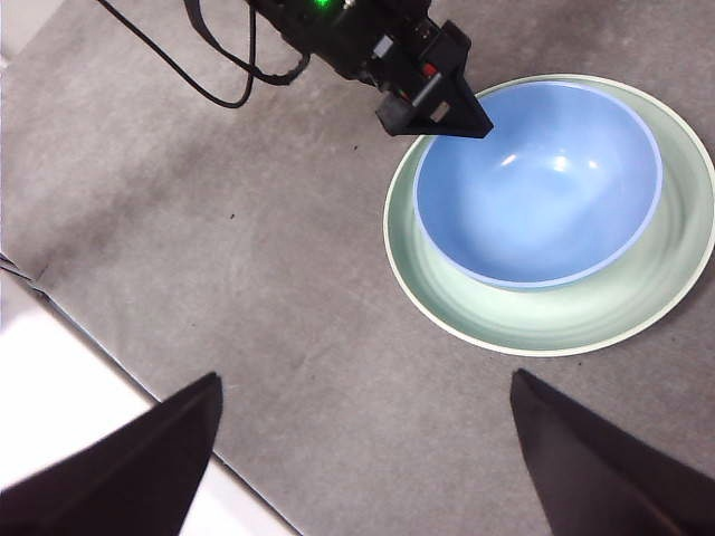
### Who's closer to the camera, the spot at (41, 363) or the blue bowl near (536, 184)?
blue bowl near (536, 184)

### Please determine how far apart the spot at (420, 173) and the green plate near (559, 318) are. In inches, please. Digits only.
5.0

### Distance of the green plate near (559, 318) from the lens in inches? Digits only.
12.2

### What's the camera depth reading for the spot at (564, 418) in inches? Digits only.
3.8

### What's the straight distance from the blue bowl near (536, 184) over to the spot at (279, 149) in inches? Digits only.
8.9

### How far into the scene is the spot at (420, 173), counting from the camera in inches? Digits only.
13.2

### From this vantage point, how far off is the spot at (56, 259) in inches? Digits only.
19.5

